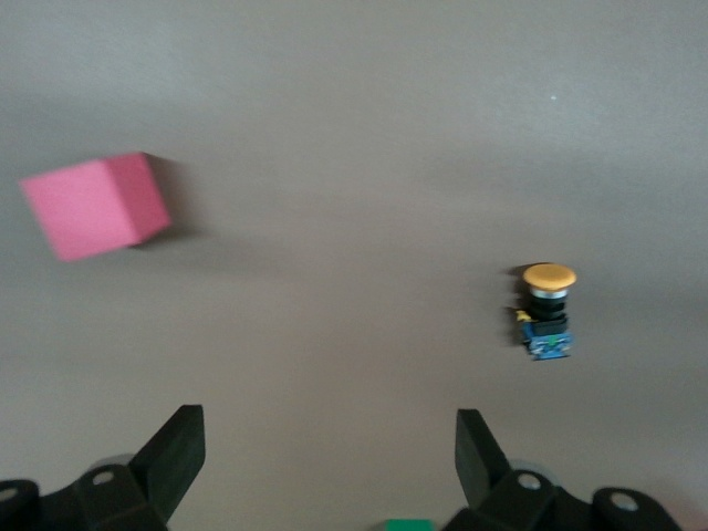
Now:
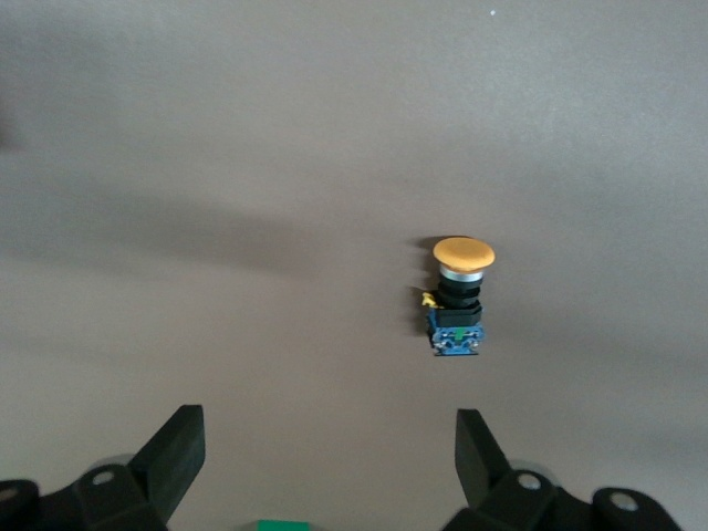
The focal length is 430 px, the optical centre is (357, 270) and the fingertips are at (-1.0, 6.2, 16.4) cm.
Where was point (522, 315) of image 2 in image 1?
[602, 321]
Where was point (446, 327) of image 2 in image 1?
[540, 336]
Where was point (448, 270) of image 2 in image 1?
[537, 290]
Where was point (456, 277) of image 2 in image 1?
[545, 295]
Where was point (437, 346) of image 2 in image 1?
[534, 353]
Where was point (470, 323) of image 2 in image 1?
[560, 331]
